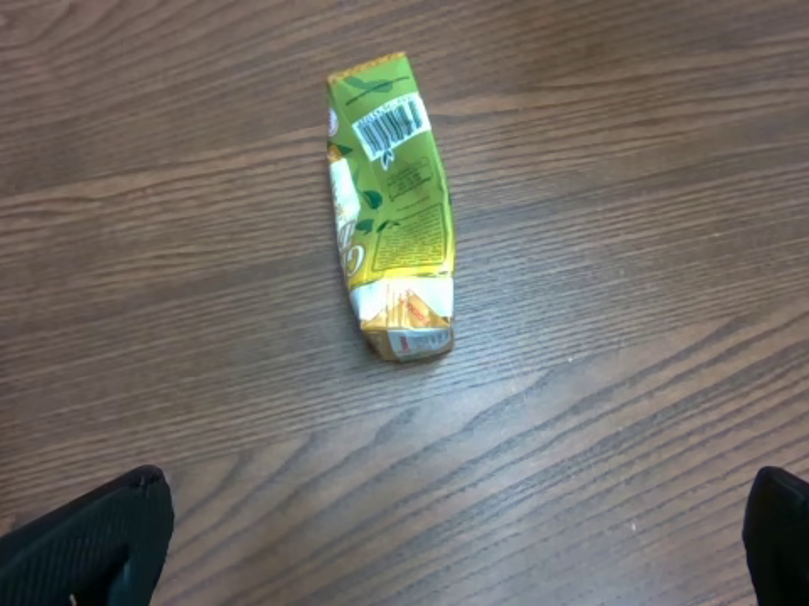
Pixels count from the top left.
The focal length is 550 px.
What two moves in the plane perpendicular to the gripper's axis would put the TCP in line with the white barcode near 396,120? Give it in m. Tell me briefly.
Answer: Just 0.022 m to the left and 0.039 m up.
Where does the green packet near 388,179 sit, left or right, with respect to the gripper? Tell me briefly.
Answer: Hmm, left.
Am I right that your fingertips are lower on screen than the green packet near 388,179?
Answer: Yep.
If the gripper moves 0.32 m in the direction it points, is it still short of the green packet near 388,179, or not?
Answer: nope
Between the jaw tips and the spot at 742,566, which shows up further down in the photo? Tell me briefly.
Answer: In the photo, the spot at 742,566 appears further down.
